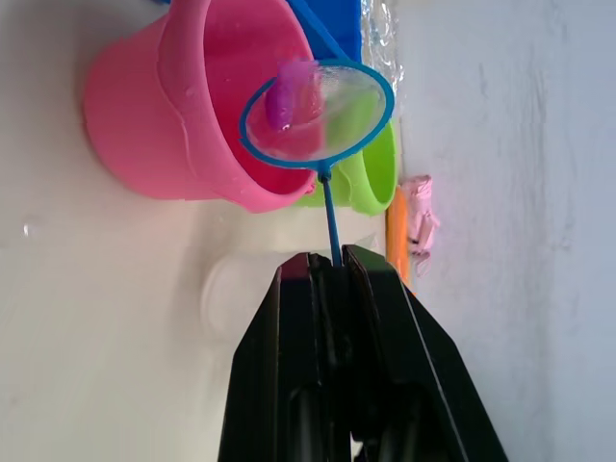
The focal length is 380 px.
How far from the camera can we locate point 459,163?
77.6cm

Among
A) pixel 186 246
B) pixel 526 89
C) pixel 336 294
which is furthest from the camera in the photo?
pixel 526 89

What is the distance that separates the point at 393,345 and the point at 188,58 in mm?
142

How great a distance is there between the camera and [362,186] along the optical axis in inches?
12.10

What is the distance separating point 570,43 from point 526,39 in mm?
72

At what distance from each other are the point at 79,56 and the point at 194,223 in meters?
0.13

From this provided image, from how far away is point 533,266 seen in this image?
0.75 m

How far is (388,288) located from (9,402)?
0.669ft

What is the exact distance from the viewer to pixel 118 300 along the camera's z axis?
0.23 metres

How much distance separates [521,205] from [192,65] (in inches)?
29.67

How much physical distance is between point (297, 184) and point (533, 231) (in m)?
0.70

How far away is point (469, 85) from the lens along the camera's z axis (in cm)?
74.0

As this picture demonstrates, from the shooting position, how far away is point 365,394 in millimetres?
62

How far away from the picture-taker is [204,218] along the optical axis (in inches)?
11.77

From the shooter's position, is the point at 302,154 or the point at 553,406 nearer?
the point at 302,154

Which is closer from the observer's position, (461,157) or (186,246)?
(186,246)

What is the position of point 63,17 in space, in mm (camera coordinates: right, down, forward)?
(-134, -115, 203)

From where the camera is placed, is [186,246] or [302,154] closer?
[302,154]

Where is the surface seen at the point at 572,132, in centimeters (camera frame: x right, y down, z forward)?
(48.6, -17.8, 68.6)

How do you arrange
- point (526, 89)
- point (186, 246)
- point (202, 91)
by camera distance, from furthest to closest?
point (526, 89) → point (186, 246) → point (202, 91)

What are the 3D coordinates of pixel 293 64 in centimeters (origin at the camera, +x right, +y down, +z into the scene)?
(-0.7, -7.7, 17.6)

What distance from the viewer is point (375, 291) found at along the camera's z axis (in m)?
0.07

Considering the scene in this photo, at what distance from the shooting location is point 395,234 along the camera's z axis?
0.70 m
